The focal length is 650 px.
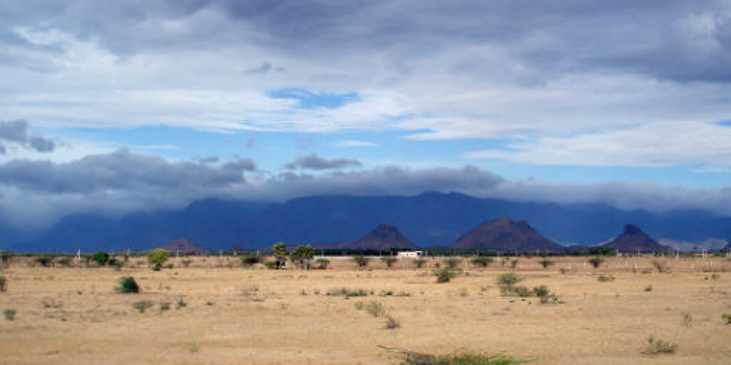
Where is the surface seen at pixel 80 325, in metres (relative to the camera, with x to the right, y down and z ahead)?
(-9.57, 4.83, 22.09)

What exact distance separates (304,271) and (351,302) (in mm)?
35264

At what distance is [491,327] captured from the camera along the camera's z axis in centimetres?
2154

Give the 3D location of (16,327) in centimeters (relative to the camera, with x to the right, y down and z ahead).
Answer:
(-1143, 475, 2158)

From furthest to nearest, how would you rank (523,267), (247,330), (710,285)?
(523,267) > (710,285) > (247,330)

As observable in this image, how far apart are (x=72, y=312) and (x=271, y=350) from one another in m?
11.6

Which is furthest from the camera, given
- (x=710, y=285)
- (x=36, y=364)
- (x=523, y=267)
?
(x=523, y=267)

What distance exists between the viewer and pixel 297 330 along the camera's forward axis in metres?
21.5

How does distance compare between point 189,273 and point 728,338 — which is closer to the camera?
point 728,338

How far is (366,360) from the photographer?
16241mm

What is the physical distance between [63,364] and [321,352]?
249 inches

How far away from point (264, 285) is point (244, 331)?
2123 cm

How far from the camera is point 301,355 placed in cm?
1700

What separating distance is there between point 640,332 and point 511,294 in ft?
45.6

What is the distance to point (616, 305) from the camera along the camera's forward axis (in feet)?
90.6

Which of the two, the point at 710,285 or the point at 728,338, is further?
the point at 710,285

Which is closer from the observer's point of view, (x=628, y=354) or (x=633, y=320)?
(x=628, y=354)

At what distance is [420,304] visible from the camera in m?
29.2

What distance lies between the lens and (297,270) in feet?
225

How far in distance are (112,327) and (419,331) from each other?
10220 millimetres

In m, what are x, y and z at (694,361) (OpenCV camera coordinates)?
(7.90, 4.31, 15.38)

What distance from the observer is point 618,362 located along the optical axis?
50.5 ft

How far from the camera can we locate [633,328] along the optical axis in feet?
68.4
